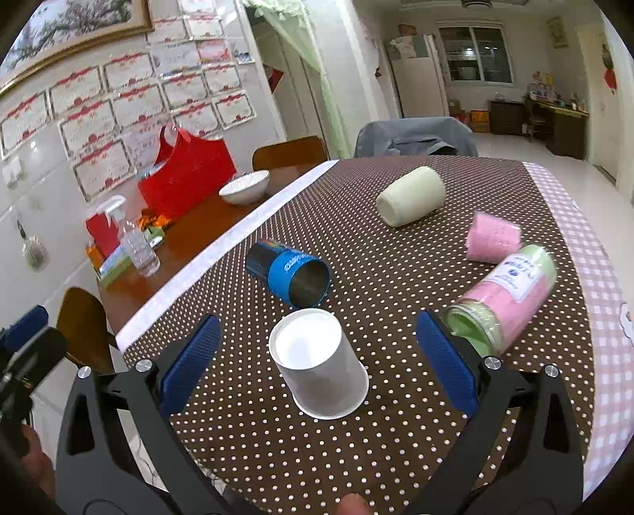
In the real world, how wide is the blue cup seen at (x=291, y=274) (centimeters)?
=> 5.8 cm, roughly.
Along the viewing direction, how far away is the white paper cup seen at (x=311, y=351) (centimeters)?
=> 14.6 cm from the camera.
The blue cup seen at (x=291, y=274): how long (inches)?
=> About 4.6 in, I think.
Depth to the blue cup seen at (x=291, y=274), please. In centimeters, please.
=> 26.2 cm, roughly.
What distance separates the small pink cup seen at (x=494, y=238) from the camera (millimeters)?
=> 233 mm or so.
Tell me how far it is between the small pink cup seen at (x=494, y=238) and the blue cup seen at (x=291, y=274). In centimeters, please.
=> About 24.0 cm, straight-line.
